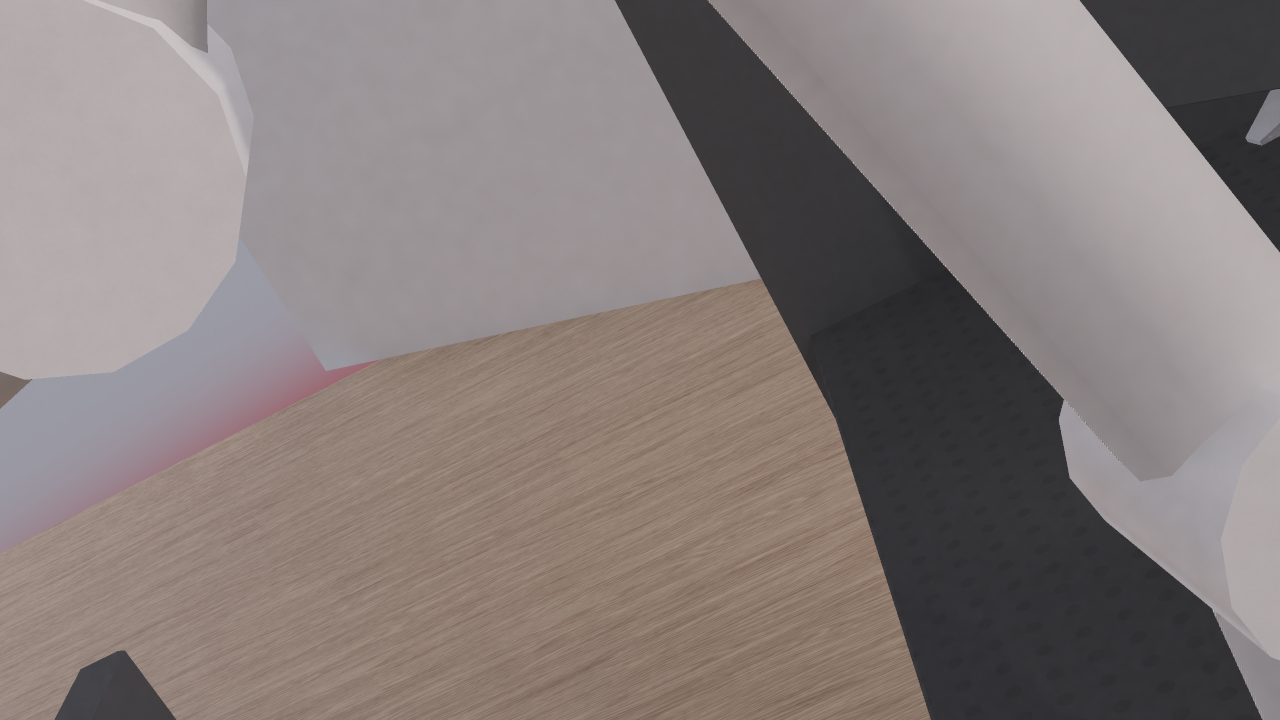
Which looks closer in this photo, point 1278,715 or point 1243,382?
point 1243,382

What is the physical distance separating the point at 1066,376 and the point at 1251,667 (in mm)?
102

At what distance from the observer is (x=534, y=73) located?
13.213 feet

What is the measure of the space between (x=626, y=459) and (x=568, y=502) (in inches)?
5.91

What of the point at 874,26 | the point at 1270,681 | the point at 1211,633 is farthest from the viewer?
the point at 1211,633

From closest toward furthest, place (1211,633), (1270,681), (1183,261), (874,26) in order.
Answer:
(874,26), (1183,261), (1270,681), (1211,633)

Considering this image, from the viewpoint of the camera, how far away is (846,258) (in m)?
1.127

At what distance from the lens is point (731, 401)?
11.470ft

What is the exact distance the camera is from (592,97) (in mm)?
3976

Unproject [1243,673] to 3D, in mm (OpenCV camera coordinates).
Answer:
(156, 81, 445)

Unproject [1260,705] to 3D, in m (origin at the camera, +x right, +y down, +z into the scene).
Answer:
(0.159, 0.089, 0.441)

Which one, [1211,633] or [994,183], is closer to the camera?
[994,183]

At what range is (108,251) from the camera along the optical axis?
342mm

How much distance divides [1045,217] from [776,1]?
73 millimetres

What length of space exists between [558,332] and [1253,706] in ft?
12.474

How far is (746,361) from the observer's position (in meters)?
3.638

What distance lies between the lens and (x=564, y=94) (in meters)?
4.016

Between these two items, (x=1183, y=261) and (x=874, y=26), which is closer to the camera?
(x=874, y=26)

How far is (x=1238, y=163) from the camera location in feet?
3.451

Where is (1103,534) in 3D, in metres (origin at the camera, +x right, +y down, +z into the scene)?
(0.211, 0.080, 0.782)

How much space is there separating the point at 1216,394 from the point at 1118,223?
4.8 centimetres

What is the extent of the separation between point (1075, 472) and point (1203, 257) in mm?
98

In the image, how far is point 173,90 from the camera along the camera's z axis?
33.6 cm
